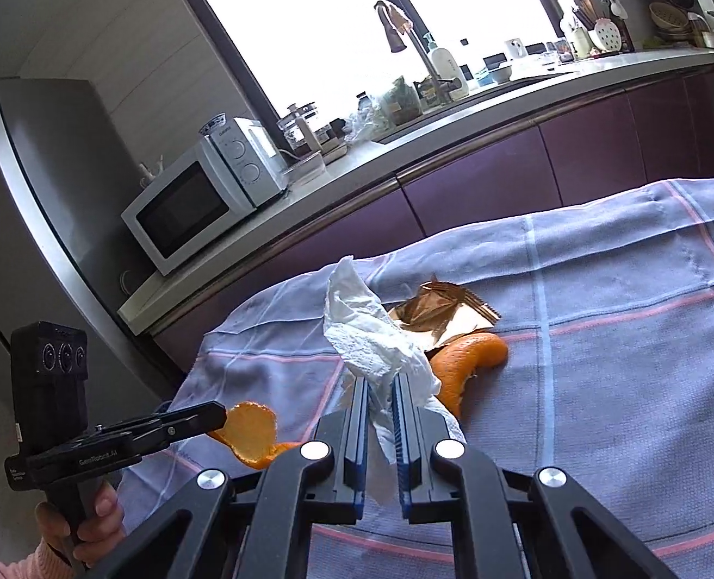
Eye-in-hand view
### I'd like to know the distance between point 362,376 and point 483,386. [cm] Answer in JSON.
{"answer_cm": 10.8}

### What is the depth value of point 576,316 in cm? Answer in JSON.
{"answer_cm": 19.0}

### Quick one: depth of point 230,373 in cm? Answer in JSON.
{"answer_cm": 35.5}

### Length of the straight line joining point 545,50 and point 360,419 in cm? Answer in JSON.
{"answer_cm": 156.6}

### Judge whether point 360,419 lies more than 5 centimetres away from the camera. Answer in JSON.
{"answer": true}

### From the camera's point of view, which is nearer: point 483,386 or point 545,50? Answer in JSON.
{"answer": "point 483,386"}

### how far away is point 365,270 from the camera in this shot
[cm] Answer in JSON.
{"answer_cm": 37.9}

